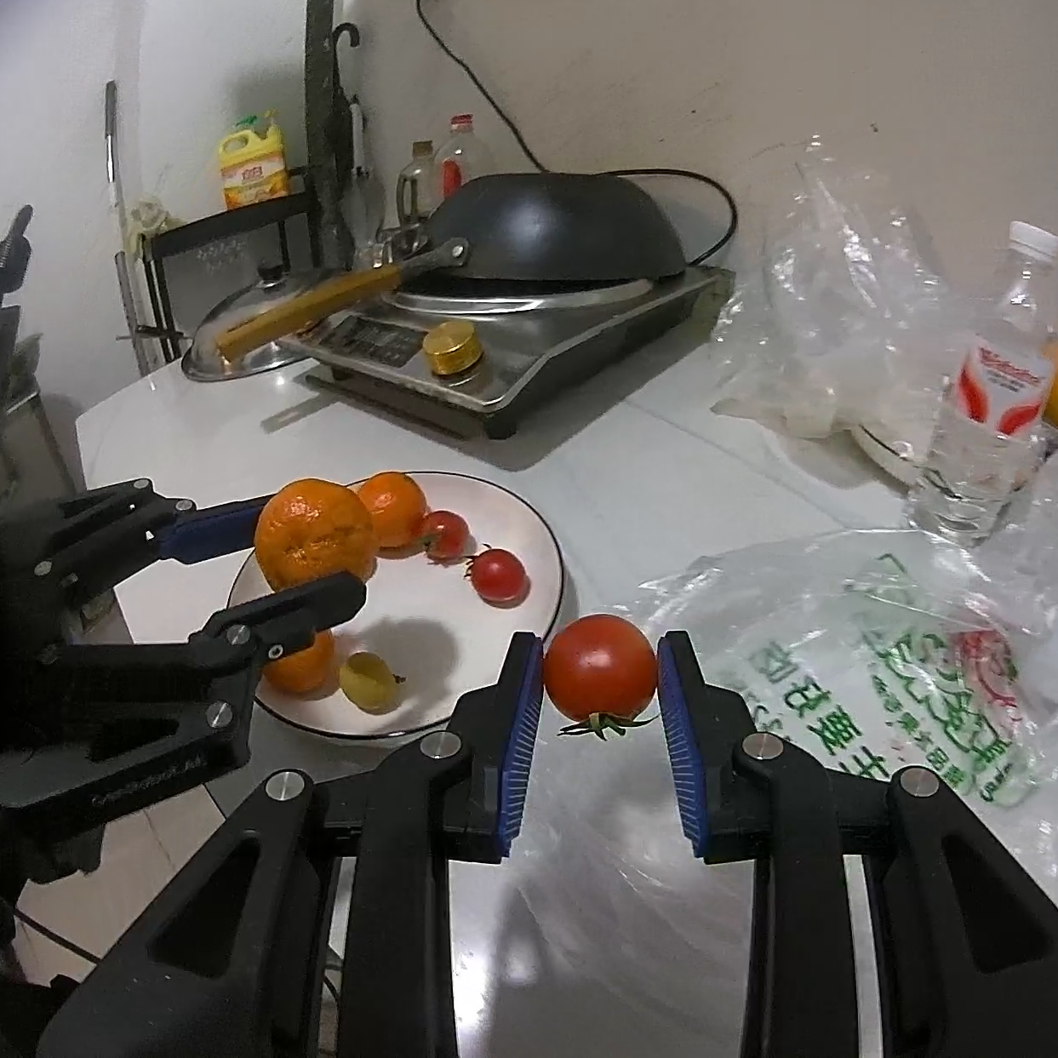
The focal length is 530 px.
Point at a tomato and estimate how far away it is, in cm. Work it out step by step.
Position in the image: (443, 529)
Edge pixels: (435, 561), (450, 511)
Apparent size = sqrt((450 - 435)**2 + (561 - 511)**2) = 52 px
Physical size ~ 2.8 cm
Depth = focal length * physical size / apparent size = 530 * 2.8 / 52 = 28.5 cm
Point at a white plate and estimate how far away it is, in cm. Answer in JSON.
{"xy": [424, 618], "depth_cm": 25.2}
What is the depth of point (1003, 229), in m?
0.380
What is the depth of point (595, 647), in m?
0.116
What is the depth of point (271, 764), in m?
0.182
